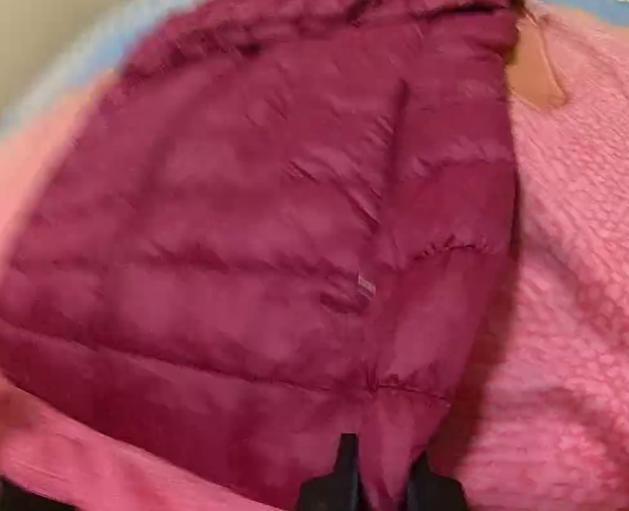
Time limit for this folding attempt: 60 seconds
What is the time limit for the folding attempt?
60 seconds
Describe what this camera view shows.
A dark pink, quilted puffy garment lies on a fuzzy pink fabric. The black tips of a gripper are at the bottom of the view, and a strip of light blue fabric shows near the top. Parts of the picture are blurry.
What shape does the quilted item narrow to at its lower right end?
It tapers to a narrow point between the gripper tips.
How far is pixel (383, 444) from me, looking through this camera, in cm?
9.1
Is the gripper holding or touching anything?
Yes, its black tips are at the edge of the dark pink quilted fabric, with part of it between them.
